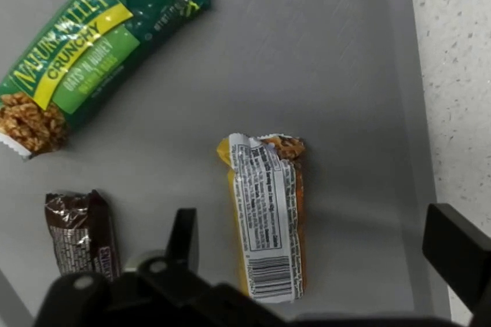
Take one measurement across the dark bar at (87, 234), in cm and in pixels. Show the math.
True size ≈ 3.6 cm
Edges: (52, 241), (114, 229)
Apparent size = √((114 - 52)² + (241 - 229)²) = 63 px
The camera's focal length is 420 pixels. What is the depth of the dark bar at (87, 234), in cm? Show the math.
Depth = focal length × true size / apparent size = 420 × 3.6 / 63 = 24.0 cm
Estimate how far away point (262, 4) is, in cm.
22.4
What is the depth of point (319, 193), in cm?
27.2
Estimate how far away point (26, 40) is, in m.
0.226
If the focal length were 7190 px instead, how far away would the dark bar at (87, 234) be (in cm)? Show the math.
Depth = focal length × true size / apparent size = 7190 × 3.6 / 63 = 410.9 cm
